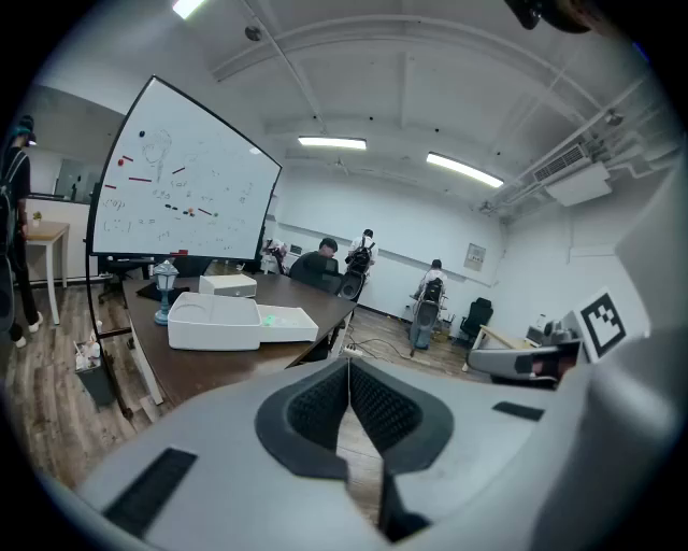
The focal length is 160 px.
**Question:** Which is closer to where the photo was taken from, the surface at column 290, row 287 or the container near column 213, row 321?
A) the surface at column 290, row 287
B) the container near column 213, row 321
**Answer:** B

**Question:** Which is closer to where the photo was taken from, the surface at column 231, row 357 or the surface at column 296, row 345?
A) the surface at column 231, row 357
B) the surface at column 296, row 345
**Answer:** A

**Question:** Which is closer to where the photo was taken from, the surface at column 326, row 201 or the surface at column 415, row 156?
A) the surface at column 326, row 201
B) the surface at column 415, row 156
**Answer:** B

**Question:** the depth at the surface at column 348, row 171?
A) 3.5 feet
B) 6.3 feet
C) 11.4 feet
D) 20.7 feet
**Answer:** C

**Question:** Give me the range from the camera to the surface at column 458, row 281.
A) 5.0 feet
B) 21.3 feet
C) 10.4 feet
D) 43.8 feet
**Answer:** C

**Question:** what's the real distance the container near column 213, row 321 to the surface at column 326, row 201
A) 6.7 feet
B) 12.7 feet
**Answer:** B

